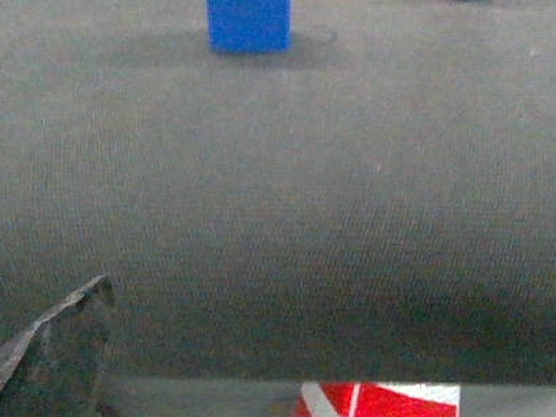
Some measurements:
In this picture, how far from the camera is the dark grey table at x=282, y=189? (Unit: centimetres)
Its depth is about 20.4 centimetres.
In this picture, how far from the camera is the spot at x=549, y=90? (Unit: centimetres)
Its depth is about 27.3 centimetres.
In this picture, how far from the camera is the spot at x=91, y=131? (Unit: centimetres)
Its depth is about 23.7 centimetres.
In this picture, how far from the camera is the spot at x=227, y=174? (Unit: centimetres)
Its depth is about 21.2 centimetres.
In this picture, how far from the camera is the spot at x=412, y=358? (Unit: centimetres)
Its depth is about 18.8 centimetres.
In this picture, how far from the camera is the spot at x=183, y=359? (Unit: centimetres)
Its depth is about 19.6 centimetres.
